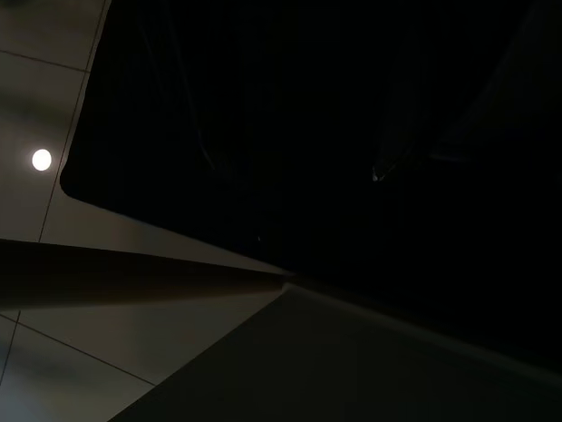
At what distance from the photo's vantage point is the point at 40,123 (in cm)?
75.6

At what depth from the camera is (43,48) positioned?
2.523 feet

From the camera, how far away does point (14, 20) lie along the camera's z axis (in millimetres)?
796

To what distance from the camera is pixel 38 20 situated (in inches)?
30.70

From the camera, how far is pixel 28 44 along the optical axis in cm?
78.2

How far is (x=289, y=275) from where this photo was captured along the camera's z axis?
580mm

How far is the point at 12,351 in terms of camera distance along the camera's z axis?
2.423ft

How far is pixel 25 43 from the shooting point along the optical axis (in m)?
0.78

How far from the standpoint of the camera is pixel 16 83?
0.78 meters
